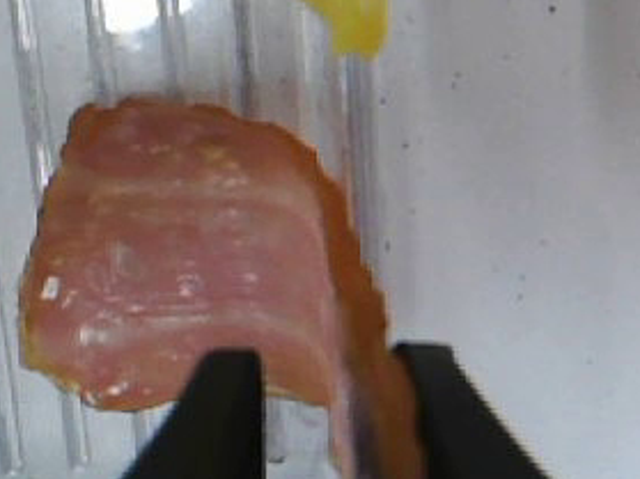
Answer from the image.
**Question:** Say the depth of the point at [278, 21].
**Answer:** 16.8 cm

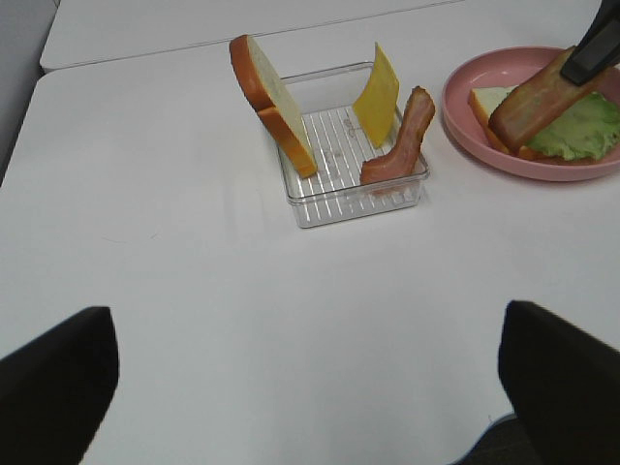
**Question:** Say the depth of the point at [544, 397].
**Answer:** 10.3 cm

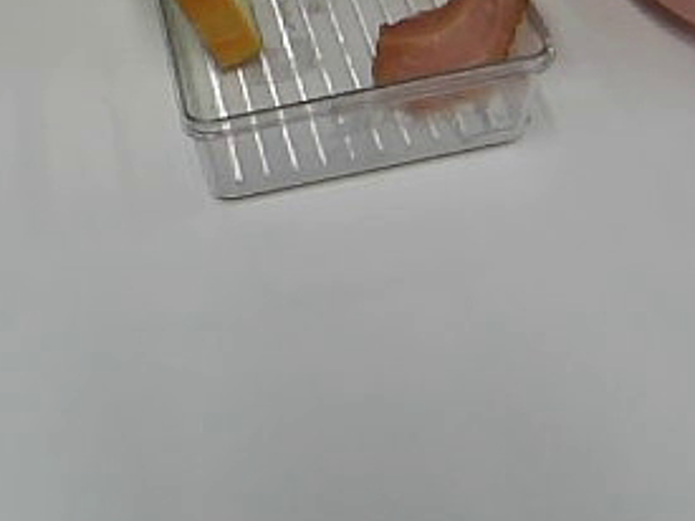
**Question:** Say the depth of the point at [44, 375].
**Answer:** 41.8 cm

